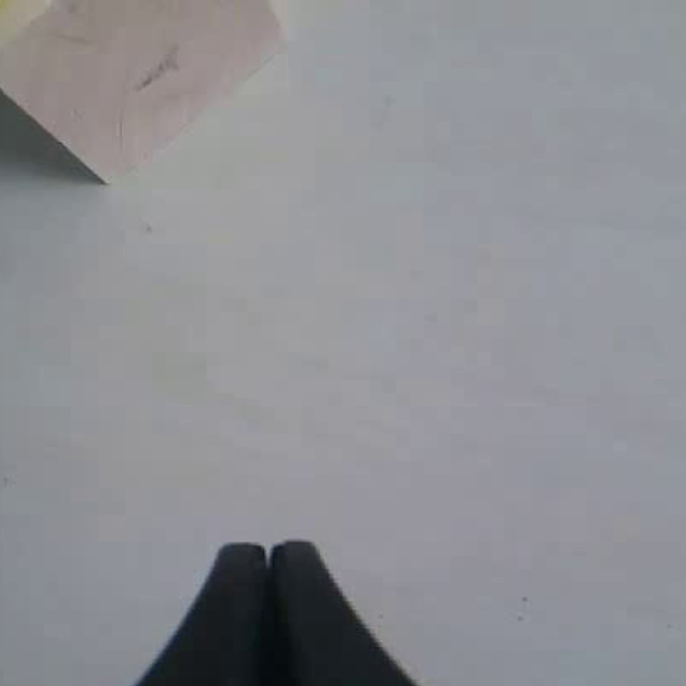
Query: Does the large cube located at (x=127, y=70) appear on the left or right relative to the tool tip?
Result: left
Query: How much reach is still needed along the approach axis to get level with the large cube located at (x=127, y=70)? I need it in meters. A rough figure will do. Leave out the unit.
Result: 0.17
